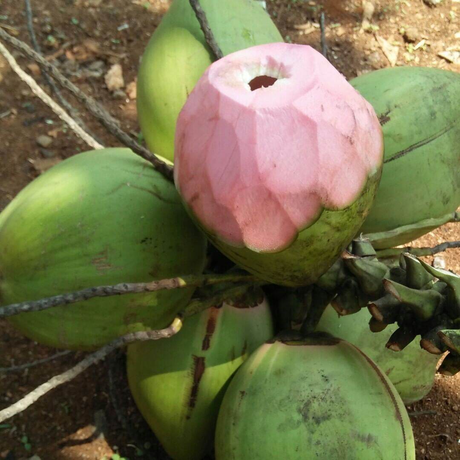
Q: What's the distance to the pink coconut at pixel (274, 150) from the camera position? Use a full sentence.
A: The distance between the lens and the pink coconut at pixel (274, 150) is 59.2cm.
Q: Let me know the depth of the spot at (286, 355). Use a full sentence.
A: The spot at (286, 355) has a depth from the camera of 72.6cm.
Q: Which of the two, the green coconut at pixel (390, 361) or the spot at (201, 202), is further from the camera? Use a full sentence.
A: Of the green coconut at pixel (390, 361) and the spot at (201, 202), the more distant from the viewpoint is the green coconut at pixel (390, 361).
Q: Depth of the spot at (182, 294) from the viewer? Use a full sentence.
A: The spot at (182, 294) sits 71.9cm from the camera.
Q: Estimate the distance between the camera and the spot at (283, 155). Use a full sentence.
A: Looking through the camera, the spot at (283, 155) is about 59.3cm away.
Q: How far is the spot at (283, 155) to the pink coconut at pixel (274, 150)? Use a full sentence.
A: The real-world distance between the spot at (283, 155) and the pink coconut at pixel (274, 150) is approximately 0.7cm.
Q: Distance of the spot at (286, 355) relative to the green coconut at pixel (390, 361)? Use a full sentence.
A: The estimated distance from the spot at (286, 355) to the green coconut at pixel (390, 361) is 13.3cm.
